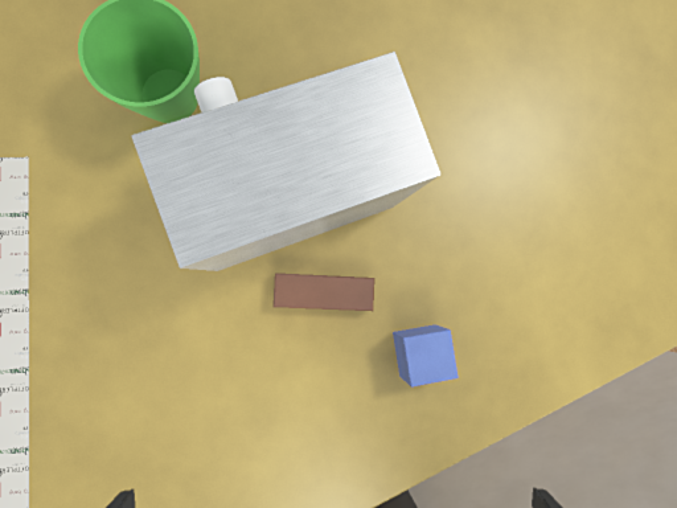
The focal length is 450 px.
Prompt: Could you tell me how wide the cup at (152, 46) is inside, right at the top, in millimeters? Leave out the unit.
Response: 65

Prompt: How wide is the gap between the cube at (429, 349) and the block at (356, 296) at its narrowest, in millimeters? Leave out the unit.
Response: 25

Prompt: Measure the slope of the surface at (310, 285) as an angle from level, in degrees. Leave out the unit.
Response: 0

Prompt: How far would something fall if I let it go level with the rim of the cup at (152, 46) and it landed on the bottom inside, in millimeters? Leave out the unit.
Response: 67

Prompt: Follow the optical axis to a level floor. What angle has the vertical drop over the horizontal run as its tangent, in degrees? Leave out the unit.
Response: 83

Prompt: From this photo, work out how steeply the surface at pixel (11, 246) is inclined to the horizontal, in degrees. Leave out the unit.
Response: 0

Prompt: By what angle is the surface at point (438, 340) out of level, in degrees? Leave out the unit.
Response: 1

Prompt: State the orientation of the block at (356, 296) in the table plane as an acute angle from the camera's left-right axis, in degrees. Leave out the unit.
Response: 3

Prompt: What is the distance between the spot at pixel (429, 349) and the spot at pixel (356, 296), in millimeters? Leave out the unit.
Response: 64

